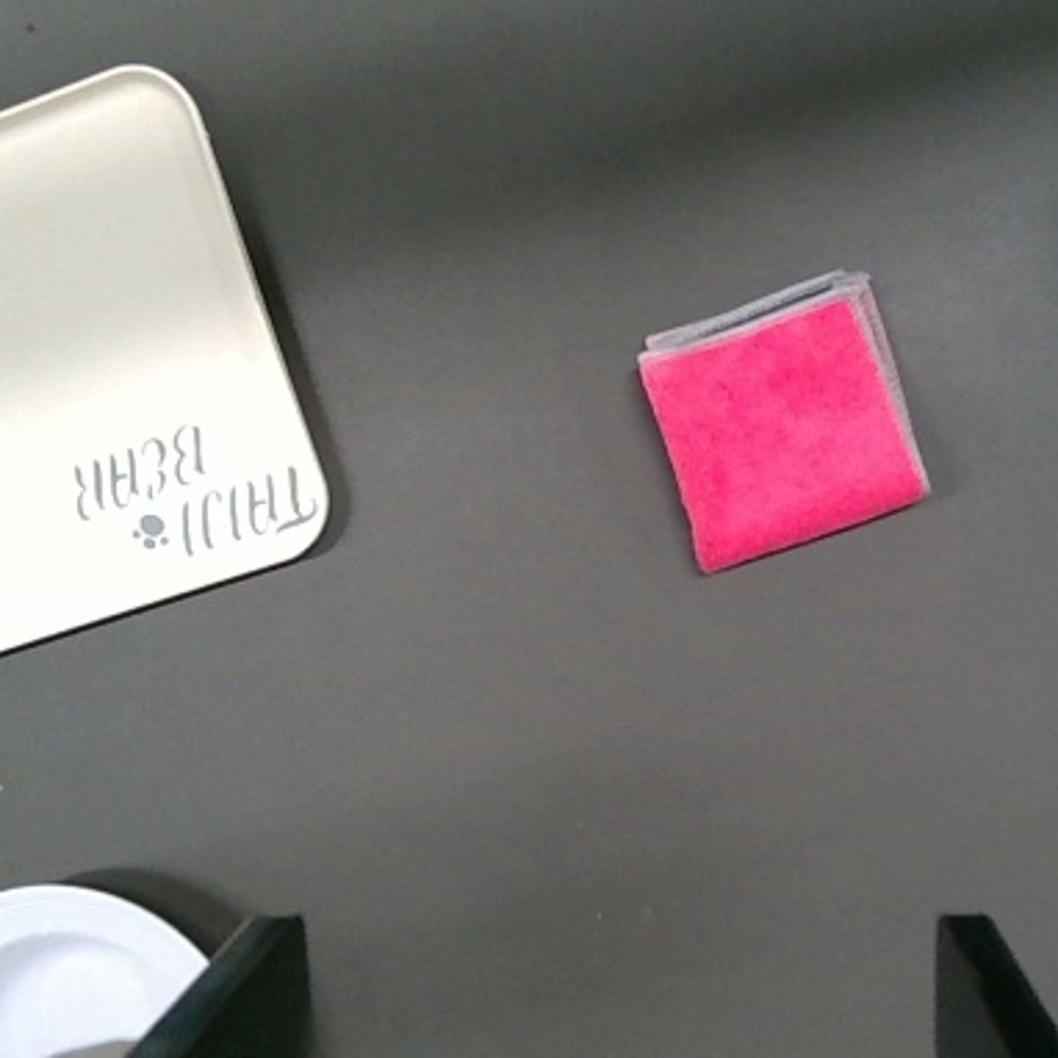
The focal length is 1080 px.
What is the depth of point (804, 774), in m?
0.571
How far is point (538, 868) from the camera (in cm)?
59.3
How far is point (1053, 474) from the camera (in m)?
0.539
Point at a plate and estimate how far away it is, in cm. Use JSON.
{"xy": [40, 979], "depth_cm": 62.4}
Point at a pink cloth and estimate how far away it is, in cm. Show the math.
Pixel: (779, 402)
Opposite edges: (670, 456), (899, 383)
Apparent size = sqrt((899 - 670)^2 + (456 - 383)^2) = 240 px
Real size ≈ 11.9 cm
Depth = focal length * real size / apparent size = 1080 * 11.9 / 240 = 53.5 cm
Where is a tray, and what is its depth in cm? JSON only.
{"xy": [45, 438], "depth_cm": 58.7}
